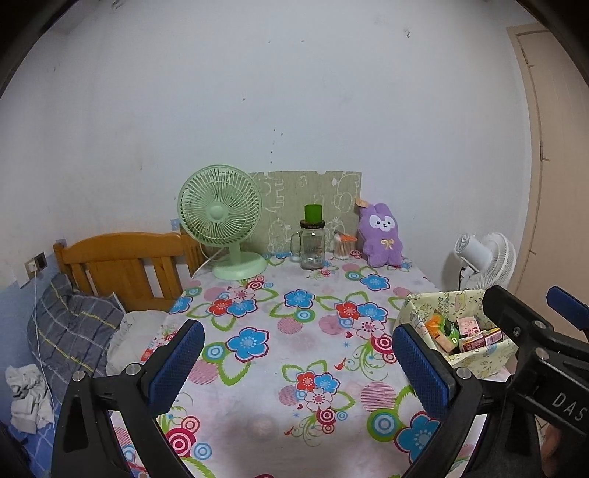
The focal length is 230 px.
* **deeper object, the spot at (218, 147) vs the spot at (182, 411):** spot at (218, 147)
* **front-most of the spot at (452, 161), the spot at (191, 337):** spot at (191, 337)
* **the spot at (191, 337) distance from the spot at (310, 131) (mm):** 715
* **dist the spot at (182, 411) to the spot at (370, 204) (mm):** 769
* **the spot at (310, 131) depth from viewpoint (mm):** 649
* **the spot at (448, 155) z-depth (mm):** 679
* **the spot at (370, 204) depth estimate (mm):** 739
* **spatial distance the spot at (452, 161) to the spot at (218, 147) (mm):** 877
